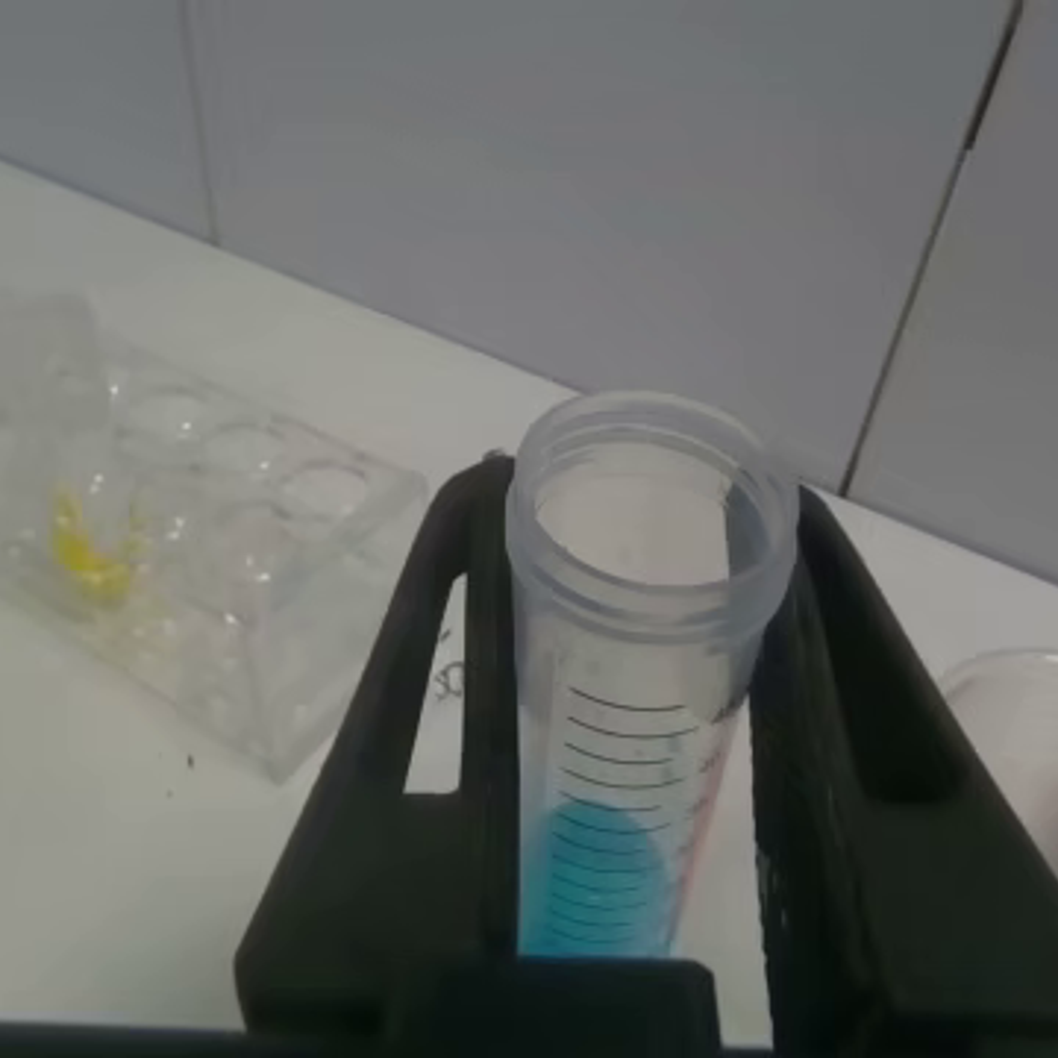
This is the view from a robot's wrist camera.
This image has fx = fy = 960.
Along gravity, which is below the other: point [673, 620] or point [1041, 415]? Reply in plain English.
Of point [673, 620] and point [1041, 415], point [1041, 415] is lower.
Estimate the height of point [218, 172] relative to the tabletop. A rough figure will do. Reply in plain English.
Measured up from the tabletop, point [218, 172] is at 5 cm.
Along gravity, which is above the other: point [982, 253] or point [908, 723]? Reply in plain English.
The one that's higher is point [908, 723].
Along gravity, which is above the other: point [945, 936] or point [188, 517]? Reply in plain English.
The one that's higher is point [945, 936].
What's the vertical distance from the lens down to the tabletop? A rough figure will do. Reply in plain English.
The lens's height over the tabletop is 27 cm.
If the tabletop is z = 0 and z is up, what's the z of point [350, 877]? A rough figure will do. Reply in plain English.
Measured up from the tabletop, point [350, 877] is at 20 cm.
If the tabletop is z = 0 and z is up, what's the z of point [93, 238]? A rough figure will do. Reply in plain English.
Relative to the tabletop, the height of point [93, 238] is 0 cm.
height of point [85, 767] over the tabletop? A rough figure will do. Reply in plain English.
Relative to the tabletop, the height of point [85, 767] is 0 cm.
